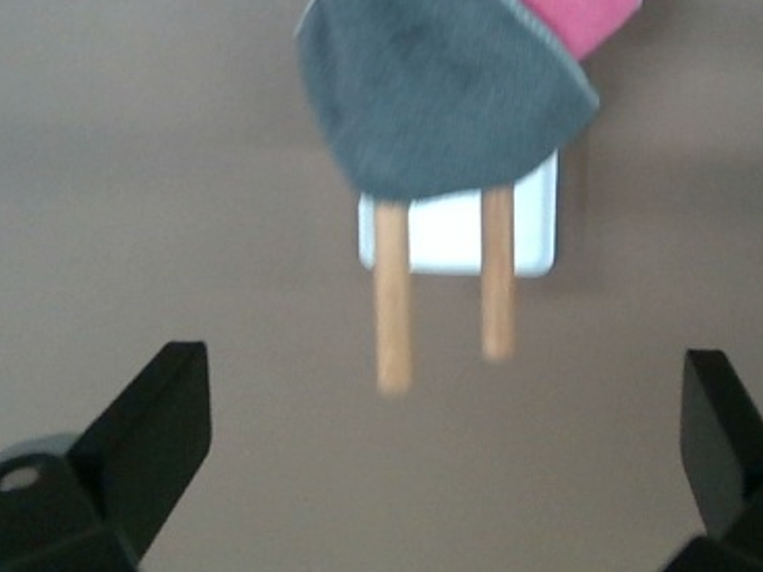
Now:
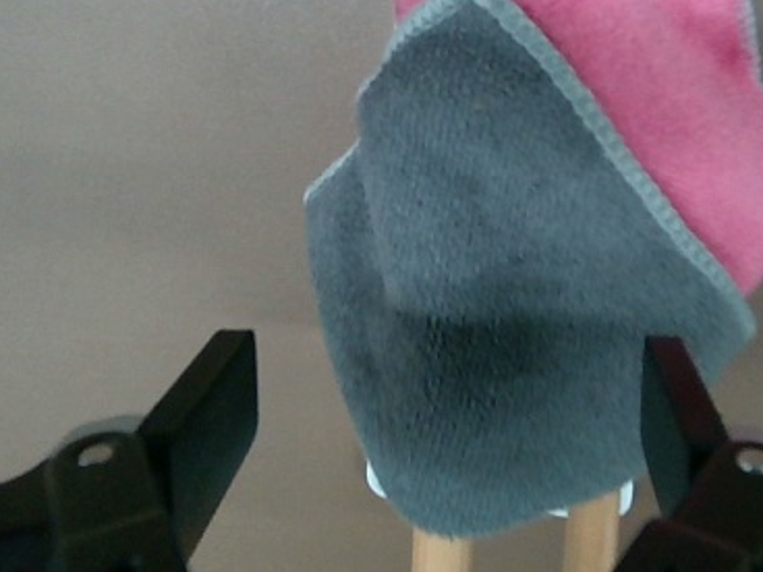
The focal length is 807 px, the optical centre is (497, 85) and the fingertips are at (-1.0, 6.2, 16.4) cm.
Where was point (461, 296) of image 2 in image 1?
[384, 51]
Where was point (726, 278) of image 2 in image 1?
[554, 39]
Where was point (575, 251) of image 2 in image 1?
[452, 20]
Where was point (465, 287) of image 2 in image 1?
[385, 45]
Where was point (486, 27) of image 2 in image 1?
out of view
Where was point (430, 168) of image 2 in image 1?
out of view
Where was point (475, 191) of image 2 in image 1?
out of view
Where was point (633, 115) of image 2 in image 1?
out of view
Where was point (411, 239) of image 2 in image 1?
[349, 19]
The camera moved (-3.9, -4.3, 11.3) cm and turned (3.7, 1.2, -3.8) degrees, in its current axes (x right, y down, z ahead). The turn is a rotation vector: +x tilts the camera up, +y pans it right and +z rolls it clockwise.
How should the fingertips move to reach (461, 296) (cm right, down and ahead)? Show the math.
Same point in image 1: (384, 51)
Lens distortion: small
Corrected for the turn = (384, 51) rotated by (-3.7, -1.2, 3.8) degrees = (368, 95)
Parallax in y = 95 - 296 = -201 px
Pixels from centre = 95 - 85 = 10 px
Depth = (focal length * move down - pixels from centre * move ahead) / parallax = (807 * (-4.3) - 10 * 11.3) / (-201) = (-3470.1 - 113) / (-201) = -3583.1 / (-201) = 17.8 cm
Right of the camera = (x - centre x) * depth / focal length = (461 - 497) * 17.8 / 807 = -0.8 cm
Down from the camera = (y - centre y) * depth / focal length = (296 - 85) * 17.8 / 807 = 4.7 cm
From the fingertips = (right, down, depth) - fingertips = (-0.8, 4.7, 17.8) - (-1.0, 6.2, 16.4) = (0.2, -1.5, 1.4) cm
Between the fingers? no
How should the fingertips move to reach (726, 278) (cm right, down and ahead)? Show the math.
Same point in image 1: (554, 39)
Lens distortion: small
Corrected for the turn = (554, 39) rotated by (-3.7, -1.2, 3.8) degrees = (538, 94)
Parallax in x = 538 - 726 = -188 px
Pixels from centre = 538 - 497 = 41 px
Depth = (focal length * move right - pixels from centre * move ahead) / parallax = (807 * (-3.9) - 41 * 11.3) / (-188) = (-3147.3 - 463.3) / (-188) = -3610.6 / (-188) = 19.2 cm
Right of the camera = (x - centre x) * depth / focal length = (726 - 497) * 19.2 / 807 = 5.4 cm
Down from the camera = (y - centre y) * depth / focal length = (278 - 85) * 19.2 / 807 = 4.6 cm
From the fingertips = (right, down, depth) - fingertips = (5.4, 4.6, 19.2) - (-1.0, 6.2, 16.4) = (6.4, -1.6, 2.8) cm
Between the fingers? no
